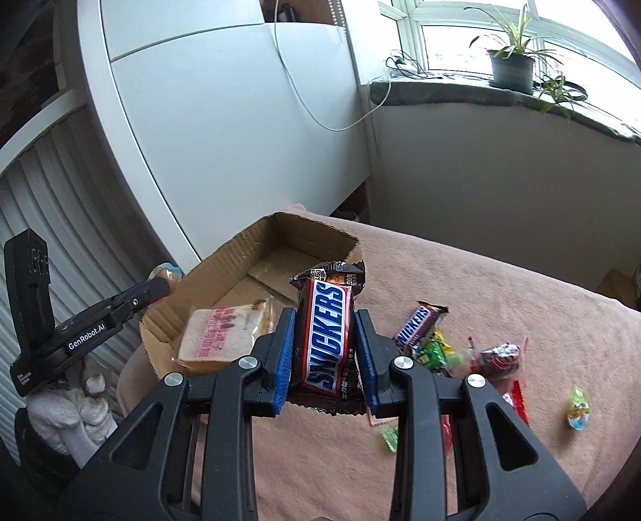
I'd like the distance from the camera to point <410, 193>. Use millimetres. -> The depth is 768 mm.
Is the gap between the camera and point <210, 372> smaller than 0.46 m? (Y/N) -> Y
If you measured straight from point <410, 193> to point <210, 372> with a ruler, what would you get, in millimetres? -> Just about 758 mm.
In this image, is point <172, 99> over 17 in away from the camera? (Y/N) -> N
